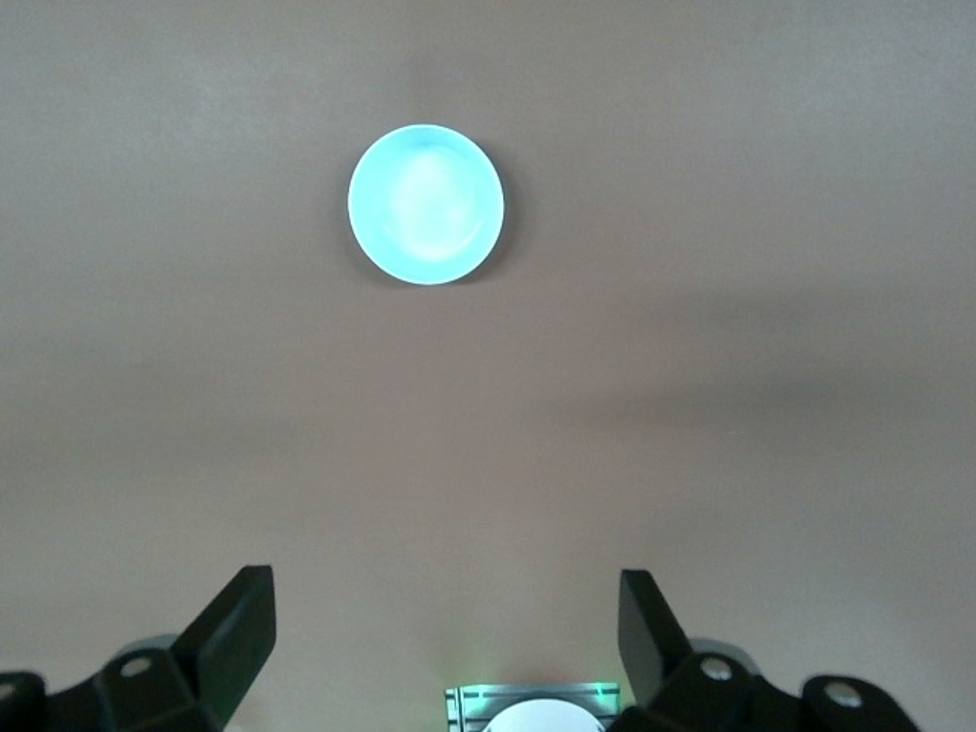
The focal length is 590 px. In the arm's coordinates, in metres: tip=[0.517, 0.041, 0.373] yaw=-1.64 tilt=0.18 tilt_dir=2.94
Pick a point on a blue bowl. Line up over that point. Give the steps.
Blue bowl: pixel (427, 205)
Going straight down, the gripper lands at: (484, 312)
Offset right in the image ≈ -0.048 m
Offset up in the image ≈ 0.094 m
Image right, in the arm's axes = (cos(yaw), sin(yaw)) = (cos(-1.64), sin(-1.64)) = (-0.069, -0.998)
Image up, in the arm's axes = (-sin(yaw), cos(yaw)) = (0.998, -0.069)
Move = offset right * image right + offset up * image up = -0.048 * (-0.069, -0.998) + 0.094 * (0.998, -0.069) = (0.097, 0.041) m
New position = tip + move = (0.517, 0.041) + (0.097, 0.041) = (0.614, 0.082) m
Distance to move = sqrt(0.097^2 + 0.041^2) = 0.105 m
Lined up before the move (within 0.02 m)? 0.105 >= 0.02, so no
